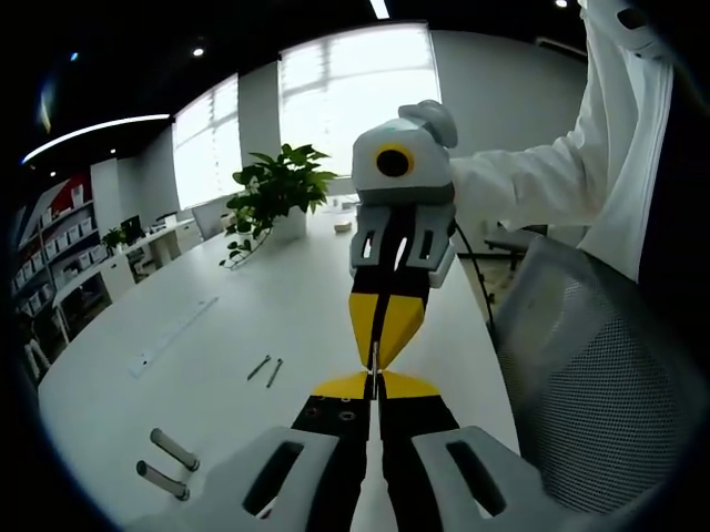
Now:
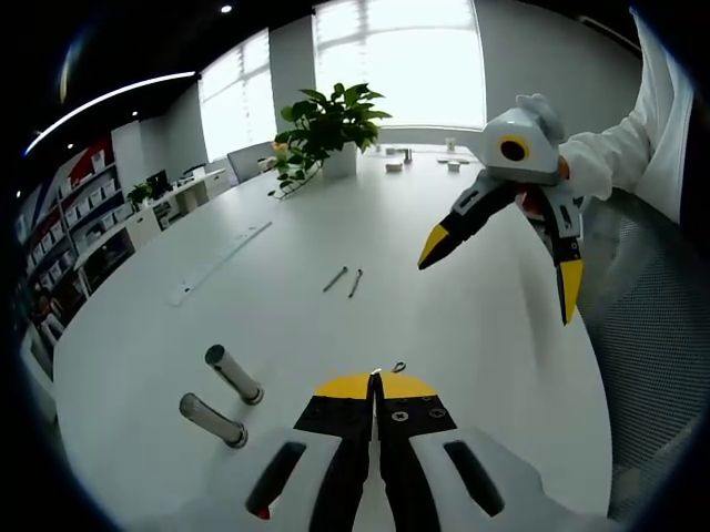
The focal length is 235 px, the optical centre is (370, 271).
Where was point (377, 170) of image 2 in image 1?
[327, 231]
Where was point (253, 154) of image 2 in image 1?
[217, 209]
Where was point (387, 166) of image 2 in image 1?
[336, 227]
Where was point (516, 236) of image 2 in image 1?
[449, 305]
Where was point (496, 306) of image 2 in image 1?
hidden
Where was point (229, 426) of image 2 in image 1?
[175, 485]
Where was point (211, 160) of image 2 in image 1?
[182, 208]
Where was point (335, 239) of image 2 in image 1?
[267, 322]
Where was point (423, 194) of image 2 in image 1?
hidden
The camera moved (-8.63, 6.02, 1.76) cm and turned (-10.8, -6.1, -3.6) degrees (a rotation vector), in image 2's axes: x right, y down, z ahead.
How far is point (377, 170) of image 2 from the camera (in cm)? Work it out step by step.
Same point in image 1: (327, 231)
Lens distortion: too large to triangulate
Estimated depth: about 86.7 cm
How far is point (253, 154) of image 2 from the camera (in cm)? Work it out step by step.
Same point in image 1: (217, 209)
Lens distortion: too large to triangulate
Estimated depth: about 139.6 cm
